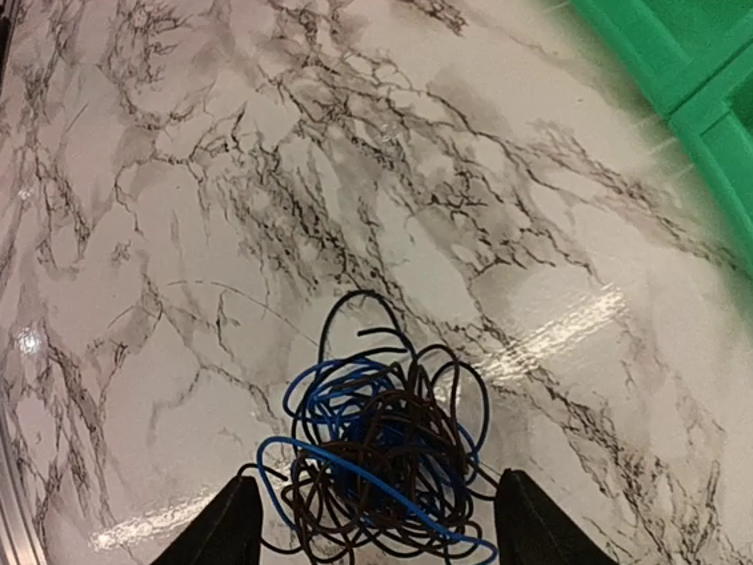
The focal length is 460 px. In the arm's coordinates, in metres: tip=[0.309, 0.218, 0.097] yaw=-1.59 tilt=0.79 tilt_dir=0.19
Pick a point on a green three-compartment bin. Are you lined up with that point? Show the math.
Green three-compartment bin: at (711, 27)
Spot straight below the gripper: (414, 468)
Error right in the picture ≈ 0.192 m
Error up in the picture ≈ 0.218 m
Picture right, in the arm's axes = (cos(yaw), sin(yaw)) = (cos(-1.59), sin(-1.59)) = (-0.019, -1.000)
Picture up, in the arm's axes = (-sin(yaw), cos(yaw)) = (1.000, -0.019)
Move = error right × picture right + error up × picture up = 0.192 × (-0.019, -1.000) + 0.218 × (1.000, -0.019) = (0.214, -0.196) m
New position = tip + move = (0.309, 0.218) + (0.214, -0.196) = (0.523, 0.022) m
Distance to move = √(0.214² + (-0.196)²) = 0.290 m
Lined up (within 0.02 m)? 0.290 ≥ 0.02, so no
